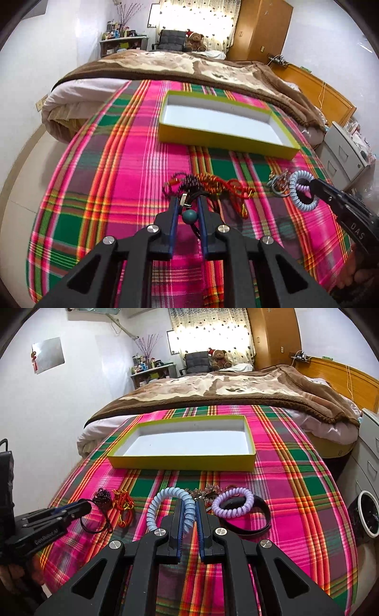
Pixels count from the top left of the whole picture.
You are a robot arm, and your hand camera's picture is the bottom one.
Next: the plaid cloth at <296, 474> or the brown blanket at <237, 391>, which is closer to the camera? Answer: plaid cloth
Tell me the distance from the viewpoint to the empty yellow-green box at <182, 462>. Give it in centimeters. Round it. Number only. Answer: 23
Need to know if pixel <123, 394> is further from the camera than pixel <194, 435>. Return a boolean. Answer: true
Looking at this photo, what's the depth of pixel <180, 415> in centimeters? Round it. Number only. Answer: 44
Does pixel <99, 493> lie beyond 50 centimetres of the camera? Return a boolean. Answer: false
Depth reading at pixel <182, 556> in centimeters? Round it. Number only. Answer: 14
